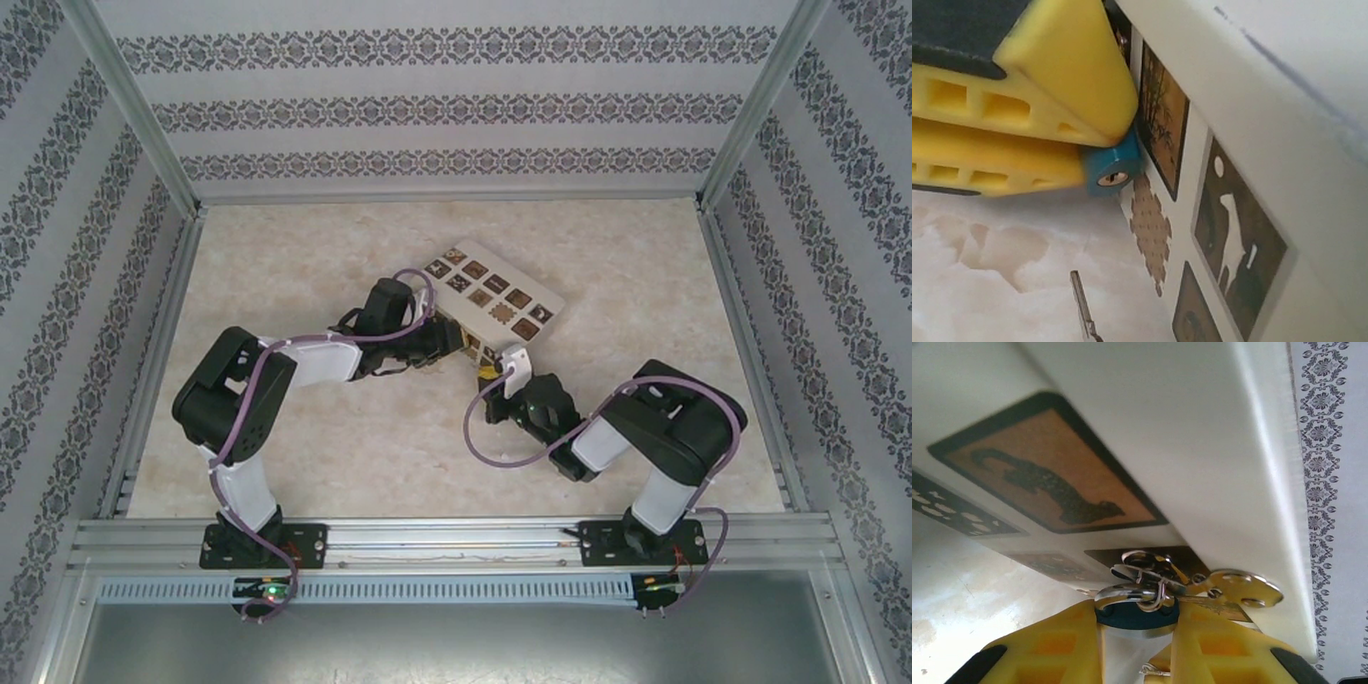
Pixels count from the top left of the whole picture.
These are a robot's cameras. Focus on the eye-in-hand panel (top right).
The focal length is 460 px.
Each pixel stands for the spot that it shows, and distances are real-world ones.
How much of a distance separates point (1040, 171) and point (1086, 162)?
13 millimetres

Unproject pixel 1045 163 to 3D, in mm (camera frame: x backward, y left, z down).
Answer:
(-123, 26, -2)

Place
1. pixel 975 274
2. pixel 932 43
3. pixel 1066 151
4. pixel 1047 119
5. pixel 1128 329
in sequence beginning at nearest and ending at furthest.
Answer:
1. pixel 932 43
2. pixel 1047 119
3. pixel 1066 151
4. pixel 1128 329
5. pixel 975 274

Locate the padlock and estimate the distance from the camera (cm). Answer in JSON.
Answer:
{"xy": [1113, 167], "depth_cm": 11.3}

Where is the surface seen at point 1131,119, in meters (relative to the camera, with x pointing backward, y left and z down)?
(-0.113, 0.002, -0.013)

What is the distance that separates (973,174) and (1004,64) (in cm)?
5.8

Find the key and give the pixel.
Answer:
[1086,317]

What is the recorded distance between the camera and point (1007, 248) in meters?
0.182

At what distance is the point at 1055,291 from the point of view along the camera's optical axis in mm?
165

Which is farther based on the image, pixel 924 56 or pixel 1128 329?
pixel 1128 329

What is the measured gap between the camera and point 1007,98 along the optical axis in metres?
0.095

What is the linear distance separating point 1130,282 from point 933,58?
11.2cm

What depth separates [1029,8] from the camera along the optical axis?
0.084 meters

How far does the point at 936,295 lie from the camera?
0.552ft

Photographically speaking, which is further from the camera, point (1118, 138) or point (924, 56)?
point (1118, 138)

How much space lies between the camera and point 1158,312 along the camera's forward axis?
15.5cm

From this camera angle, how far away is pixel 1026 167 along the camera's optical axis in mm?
120

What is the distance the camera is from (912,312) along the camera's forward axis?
16.3cm

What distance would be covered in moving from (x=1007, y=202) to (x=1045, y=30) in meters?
0.132
